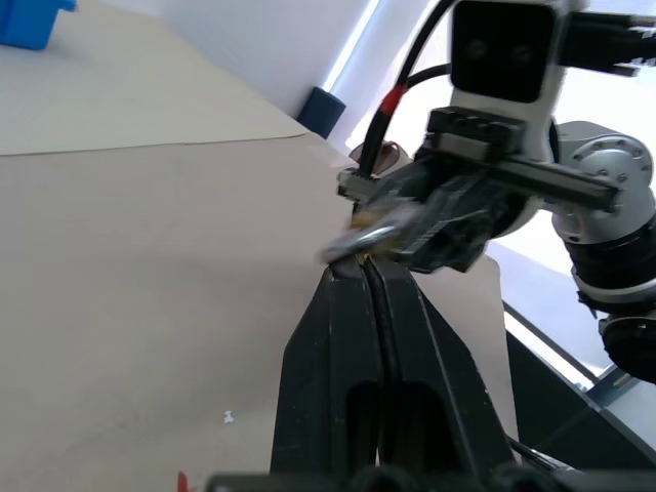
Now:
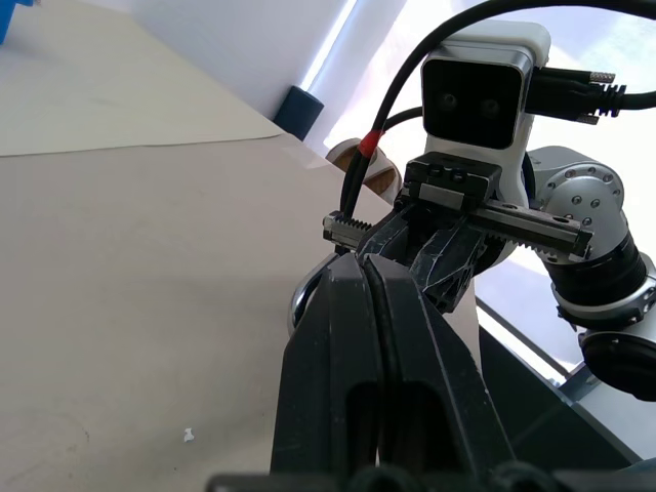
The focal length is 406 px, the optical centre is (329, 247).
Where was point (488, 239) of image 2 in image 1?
moved
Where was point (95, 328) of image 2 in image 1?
[138, 312]
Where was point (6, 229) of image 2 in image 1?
[54, 218]
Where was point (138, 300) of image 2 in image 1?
[176, 288]
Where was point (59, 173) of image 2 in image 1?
[100, 167]
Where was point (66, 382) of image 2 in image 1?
[113, 361]
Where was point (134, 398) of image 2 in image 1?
[176, 378]
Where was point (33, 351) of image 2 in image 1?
[82, 331]
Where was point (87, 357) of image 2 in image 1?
[131, 338]
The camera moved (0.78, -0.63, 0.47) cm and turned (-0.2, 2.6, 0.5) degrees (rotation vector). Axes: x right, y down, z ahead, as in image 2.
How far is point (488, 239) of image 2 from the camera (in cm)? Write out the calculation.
Match in image 1: it moved, so can't triangulate
Depth by eye ≈ 16.7 cm
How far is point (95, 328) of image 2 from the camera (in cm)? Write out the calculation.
Match in image 1: (138, 312)
Lens distortion: small
Without the rotation = (138, 312) rotated by (0.2, -2.6, -0.5) degrees = (116, 314)
Disparity in x = 116 − 95 = 21 px
Pixels from centre = 116 − 329 = -213 px
Depth = (focal length × move right − pixels from centre × move ahead) / disparity = (406 × 0.78 − (-213) × 0.47) / 21 = (316.68 − (-100.11)) / 21 = 416.79 / 21 = 19.8 cm
